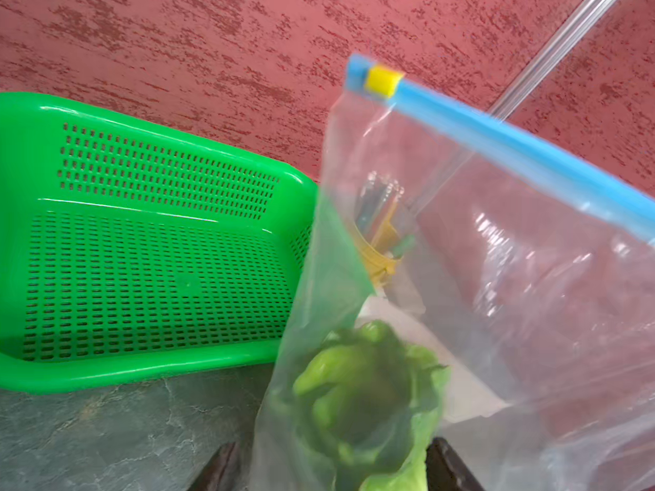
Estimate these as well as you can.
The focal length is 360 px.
Hey, is the shiny green perforated plastic basket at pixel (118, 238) within 70 cm of your fingertips right now?
Yes
